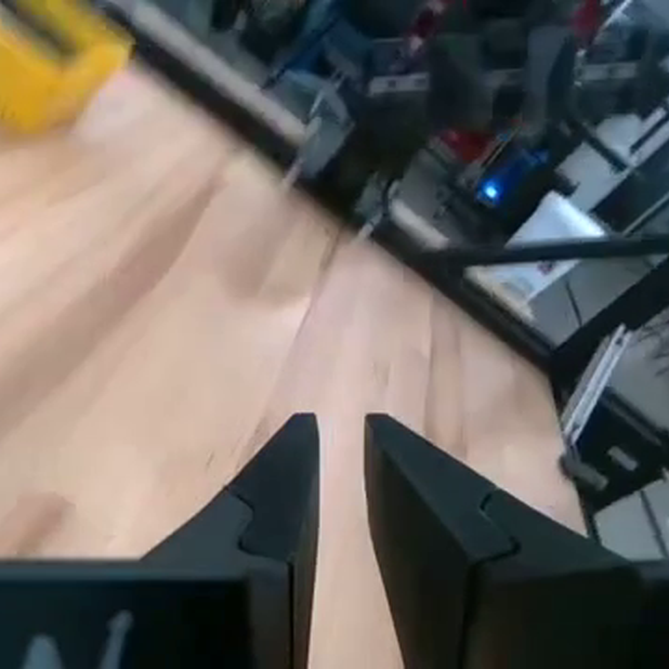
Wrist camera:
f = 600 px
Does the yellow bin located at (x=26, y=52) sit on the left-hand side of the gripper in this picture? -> Yes
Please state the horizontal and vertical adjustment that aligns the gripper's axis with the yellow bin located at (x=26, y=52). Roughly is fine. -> 0.19 meters left, 0.10 meters up.
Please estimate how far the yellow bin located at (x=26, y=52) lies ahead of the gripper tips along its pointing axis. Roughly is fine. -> 0.35 meters forward.
